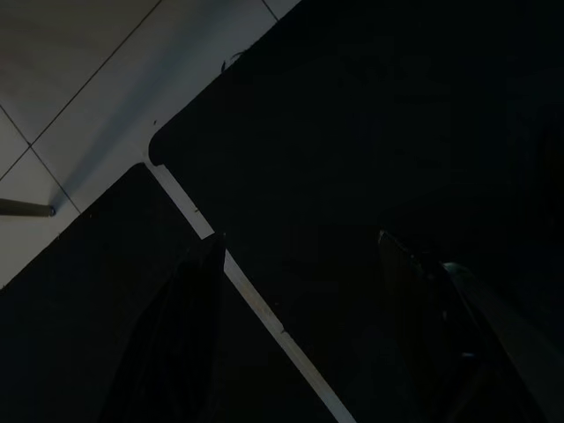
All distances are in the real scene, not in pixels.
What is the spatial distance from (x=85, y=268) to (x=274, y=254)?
0.25m

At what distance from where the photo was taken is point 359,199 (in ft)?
1.23

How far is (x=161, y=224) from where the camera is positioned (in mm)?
413

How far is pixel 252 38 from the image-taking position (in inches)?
16.10

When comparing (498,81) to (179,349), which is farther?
(498,81)

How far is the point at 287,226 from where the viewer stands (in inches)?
15.47

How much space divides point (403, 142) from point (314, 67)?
0.13m

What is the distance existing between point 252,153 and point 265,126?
34 millimetres

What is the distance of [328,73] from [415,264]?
0.34 metres

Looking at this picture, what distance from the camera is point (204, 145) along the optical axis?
41.6 cm

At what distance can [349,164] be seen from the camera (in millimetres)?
378

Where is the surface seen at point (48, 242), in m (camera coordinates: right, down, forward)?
(-0.339, 0.044, 0.507)

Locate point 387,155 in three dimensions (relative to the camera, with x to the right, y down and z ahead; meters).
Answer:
(0.111, -0.060, 0.371)

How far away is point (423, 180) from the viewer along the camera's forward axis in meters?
0.36

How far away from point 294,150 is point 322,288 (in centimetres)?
15.5

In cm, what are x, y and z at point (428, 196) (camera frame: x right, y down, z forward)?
(15.2, -1.7, 36.5)

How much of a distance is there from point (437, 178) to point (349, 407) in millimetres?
267

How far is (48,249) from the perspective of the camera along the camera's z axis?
481mm

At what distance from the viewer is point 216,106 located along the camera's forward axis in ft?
1.35

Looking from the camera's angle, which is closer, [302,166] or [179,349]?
[179,349]
